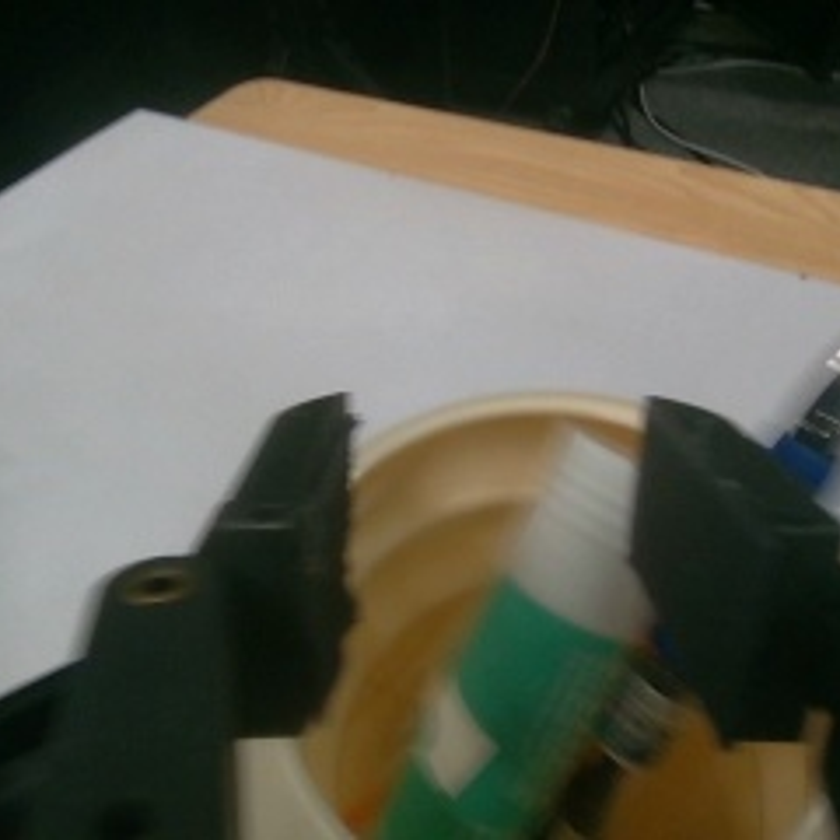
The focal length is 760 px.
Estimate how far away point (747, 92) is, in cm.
164.4
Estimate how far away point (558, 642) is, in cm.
11.6
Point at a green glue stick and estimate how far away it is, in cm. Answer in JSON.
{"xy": [526, 691], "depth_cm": 11.8}
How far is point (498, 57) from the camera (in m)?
1.369
